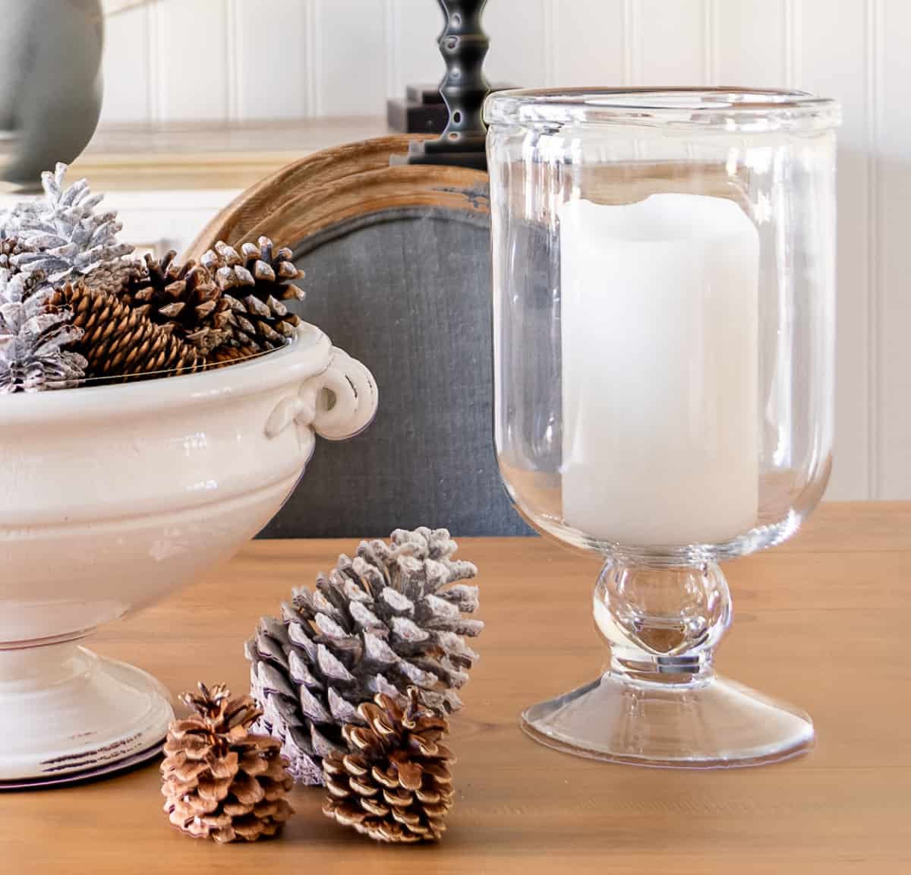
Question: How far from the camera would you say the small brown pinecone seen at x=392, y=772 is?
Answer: 0.811 m.

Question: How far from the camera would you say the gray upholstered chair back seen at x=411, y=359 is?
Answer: 1.627 m.

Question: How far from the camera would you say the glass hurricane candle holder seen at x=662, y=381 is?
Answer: 0.871 m.

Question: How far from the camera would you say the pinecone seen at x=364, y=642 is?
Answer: 0.867 m.

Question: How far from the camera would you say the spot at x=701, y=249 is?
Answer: 0.863 m.

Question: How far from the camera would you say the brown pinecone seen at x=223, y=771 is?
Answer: 0.813 m.

